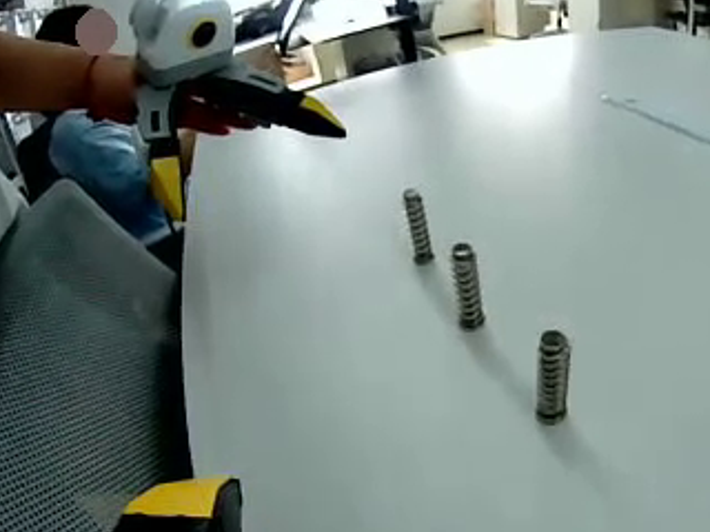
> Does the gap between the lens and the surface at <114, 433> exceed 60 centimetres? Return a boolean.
false
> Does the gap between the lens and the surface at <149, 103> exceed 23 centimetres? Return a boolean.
true
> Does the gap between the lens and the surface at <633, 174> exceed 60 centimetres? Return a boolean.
false
